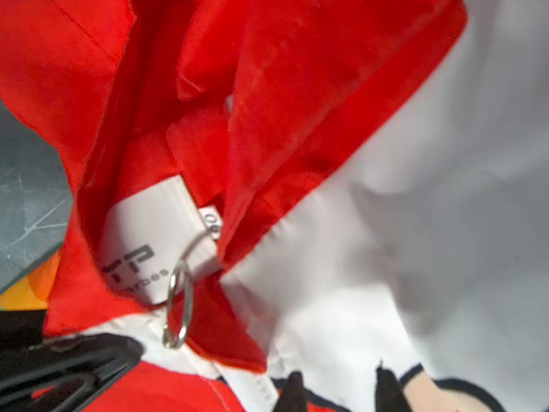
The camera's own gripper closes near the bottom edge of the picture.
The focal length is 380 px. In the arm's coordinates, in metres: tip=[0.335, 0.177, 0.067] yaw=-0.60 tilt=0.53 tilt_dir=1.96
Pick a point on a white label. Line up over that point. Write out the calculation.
White label: pixel (149, 249)
Where the gripper would land: (373, 320)
Offset right in the image ≈ -0.051 m
Offset up in the image ≈ 0.030 m
Image right, in the arm's axes = (cos(yaw), sin(yaw)) = (cos(-0.60), sin(-0.60)) = (0.825, -0.565)
Image up, in the arm's axes = (-sin(yaw), cos(yaw)) = (0.565, 0.825)
Move = offset right · image right + offset up · image up = -0.051 · (0.825, -0.565) + 0.030 · (0.565, 0.825) = (-0.025, 0.054) m
Target = tip + move = (0.335, 0.177) + (-0.025, 0.054) = (0.310, 0.231) m
Length of the move = √((-0.025)² + 0.054²) = 0.060 m
Lined up to begin with (within 0.02 m)? 0.060 ≥ 0.02, so no
